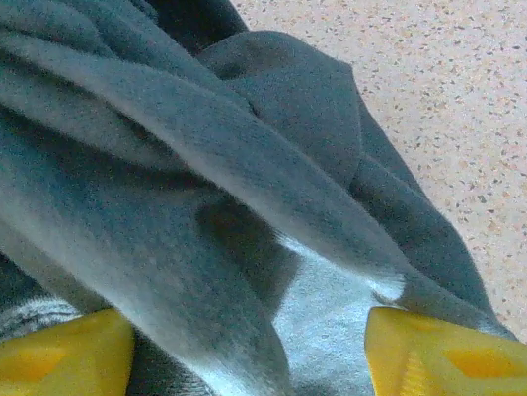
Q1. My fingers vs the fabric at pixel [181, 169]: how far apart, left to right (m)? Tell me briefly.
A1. Roughly 0.014 m to the left for the fabric.

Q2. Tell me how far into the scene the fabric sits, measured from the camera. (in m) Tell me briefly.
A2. About 0.079 m from the camera.

